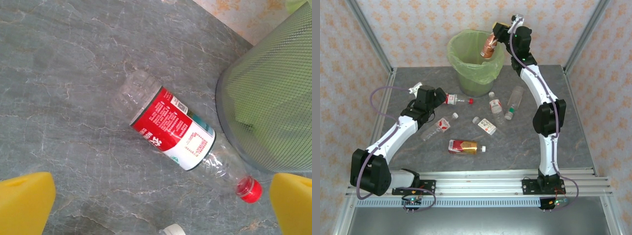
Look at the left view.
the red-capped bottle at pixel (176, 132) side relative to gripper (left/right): Right.
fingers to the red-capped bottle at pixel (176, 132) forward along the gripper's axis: 5.5 inches.
